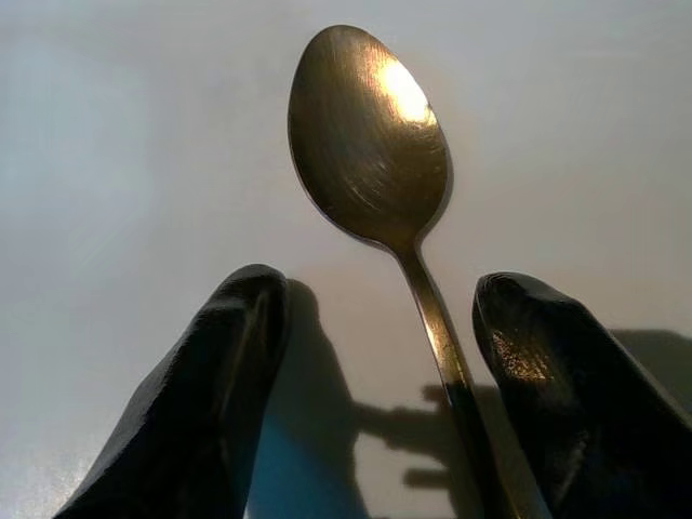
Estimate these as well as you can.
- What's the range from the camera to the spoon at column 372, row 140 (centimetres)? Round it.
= 11
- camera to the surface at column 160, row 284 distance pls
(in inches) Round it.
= 4
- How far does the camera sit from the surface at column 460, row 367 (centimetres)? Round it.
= 10
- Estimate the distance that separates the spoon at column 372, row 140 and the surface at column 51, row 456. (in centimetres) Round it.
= 11
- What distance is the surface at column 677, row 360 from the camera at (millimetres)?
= 97
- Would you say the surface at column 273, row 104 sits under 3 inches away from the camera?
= no
